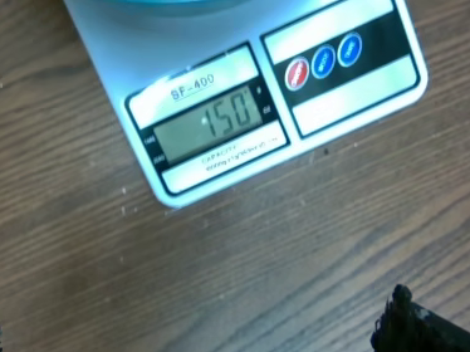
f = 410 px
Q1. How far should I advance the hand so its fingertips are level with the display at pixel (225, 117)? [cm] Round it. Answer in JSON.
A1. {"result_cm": 13}

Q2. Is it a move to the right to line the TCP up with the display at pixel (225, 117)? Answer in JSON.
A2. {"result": true}

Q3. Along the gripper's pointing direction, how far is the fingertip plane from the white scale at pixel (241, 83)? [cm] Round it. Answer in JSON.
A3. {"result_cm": 13}

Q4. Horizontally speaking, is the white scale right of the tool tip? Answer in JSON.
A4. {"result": true}

